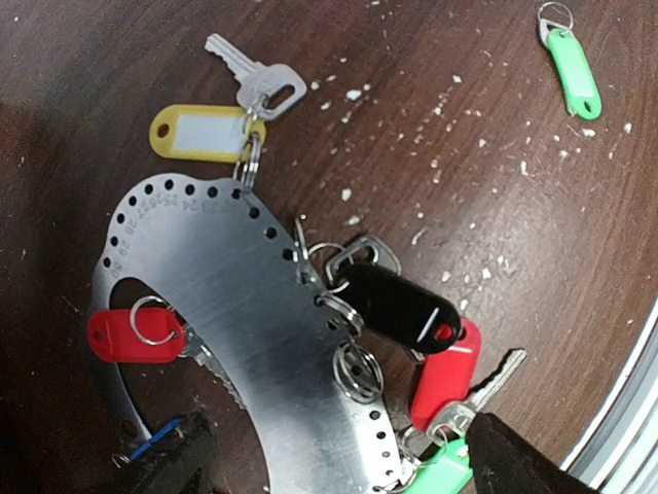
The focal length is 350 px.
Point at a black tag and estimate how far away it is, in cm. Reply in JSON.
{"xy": [396, 303], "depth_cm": 11.8}
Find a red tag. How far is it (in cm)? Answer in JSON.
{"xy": [447, 374], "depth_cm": 12.4}
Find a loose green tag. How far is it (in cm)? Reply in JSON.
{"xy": [573, 67], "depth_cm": 12.2}
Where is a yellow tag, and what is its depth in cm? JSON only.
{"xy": [200, 133], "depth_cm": 12.0}
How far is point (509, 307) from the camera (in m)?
0.127
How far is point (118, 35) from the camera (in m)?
0.120
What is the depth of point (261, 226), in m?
0.120
